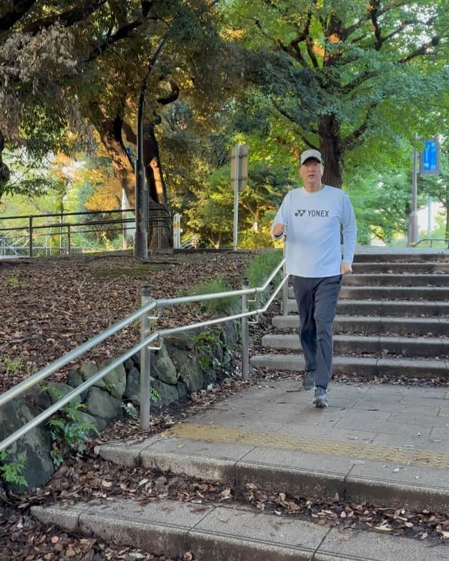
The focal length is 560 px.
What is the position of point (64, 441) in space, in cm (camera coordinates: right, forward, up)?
(-97, 342, -97)

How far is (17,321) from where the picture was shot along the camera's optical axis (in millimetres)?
5195

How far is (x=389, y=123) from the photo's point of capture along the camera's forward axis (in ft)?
54.1

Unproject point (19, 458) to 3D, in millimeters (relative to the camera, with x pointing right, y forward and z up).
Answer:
(-1125, 3088, -975)

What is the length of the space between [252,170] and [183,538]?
969 inches

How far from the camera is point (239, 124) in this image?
14.1 meters

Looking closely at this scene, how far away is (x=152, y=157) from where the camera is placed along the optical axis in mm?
15422

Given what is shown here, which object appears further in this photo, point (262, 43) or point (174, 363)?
point (262, 43)

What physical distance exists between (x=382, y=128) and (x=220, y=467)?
14.9 m

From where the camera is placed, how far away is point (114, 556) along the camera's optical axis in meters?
2.70

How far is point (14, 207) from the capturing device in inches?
2023

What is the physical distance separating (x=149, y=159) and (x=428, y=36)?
28.1ft

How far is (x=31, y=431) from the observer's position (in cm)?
322

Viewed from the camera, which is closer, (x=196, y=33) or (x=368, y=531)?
(x=368, y=531)

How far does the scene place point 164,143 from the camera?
1733 cm

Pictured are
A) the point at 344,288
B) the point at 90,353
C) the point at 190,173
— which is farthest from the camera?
the point at 190,173

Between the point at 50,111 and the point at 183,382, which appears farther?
the point at 50,111

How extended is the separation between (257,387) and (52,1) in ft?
23.7

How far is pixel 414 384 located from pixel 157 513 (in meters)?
3.05

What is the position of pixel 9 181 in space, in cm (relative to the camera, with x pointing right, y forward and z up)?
(-502, 1315, 232)

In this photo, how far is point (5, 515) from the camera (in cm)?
295

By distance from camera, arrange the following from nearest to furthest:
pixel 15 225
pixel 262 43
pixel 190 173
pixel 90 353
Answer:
pixel 90 353, pixel 262 43, pixel 190 173, pixel 15 225

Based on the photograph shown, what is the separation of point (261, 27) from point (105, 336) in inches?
556
